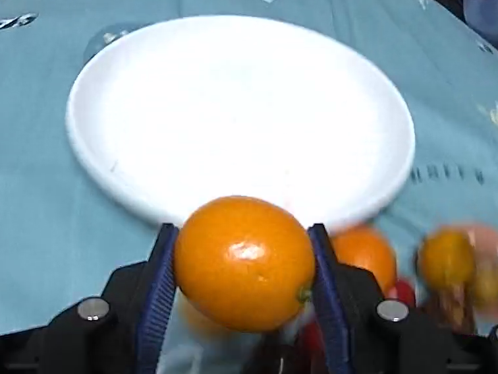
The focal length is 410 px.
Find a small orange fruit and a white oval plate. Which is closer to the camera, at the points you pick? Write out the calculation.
Small orange fruit: at (242, 254), depth ≈ 9.2 cm
White oval plate: at (192, 111), depth ≈ 31.6 cm
Comparison: 9.2 < 31.6
Answer: small orange fruit
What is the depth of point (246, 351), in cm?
18.4
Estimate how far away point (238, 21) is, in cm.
38.7
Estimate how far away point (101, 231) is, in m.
0.23
